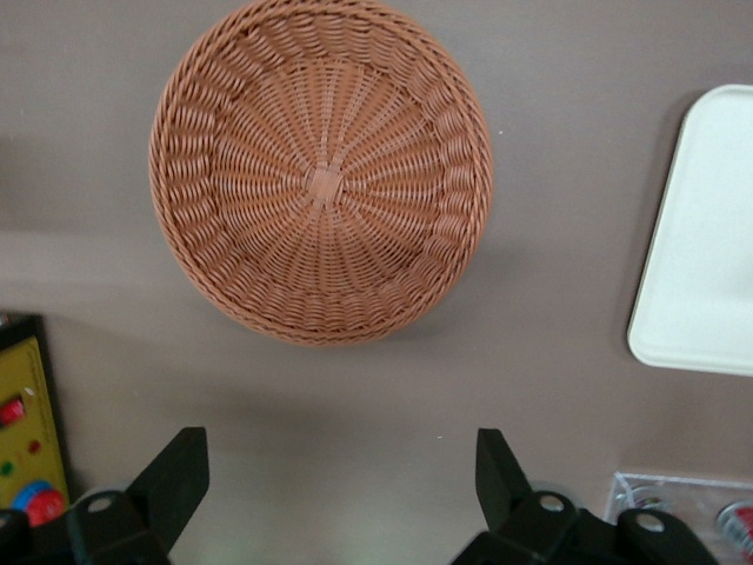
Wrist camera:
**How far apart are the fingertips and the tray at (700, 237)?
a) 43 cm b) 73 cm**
a

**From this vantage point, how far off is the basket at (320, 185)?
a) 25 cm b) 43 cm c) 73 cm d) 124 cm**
b

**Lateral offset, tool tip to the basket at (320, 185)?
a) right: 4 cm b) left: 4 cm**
b

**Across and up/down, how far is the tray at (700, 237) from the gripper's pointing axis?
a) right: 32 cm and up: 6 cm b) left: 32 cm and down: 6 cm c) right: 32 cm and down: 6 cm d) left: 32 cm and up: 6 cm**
a

